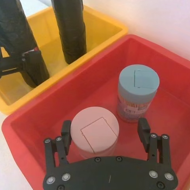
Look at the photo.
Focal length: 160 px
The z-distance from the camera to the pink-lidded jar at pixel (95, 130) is 150 millimeters.
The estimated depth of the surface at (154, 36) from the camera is 272 millimeters.
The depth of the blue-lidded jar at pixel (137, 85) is 177 millimeters.
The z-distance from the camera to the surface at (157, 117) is 241 millimeters.
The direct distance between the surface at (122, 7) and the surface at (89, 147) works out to 263 millimeters.
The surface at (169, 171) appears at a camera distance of 103 millimeters.
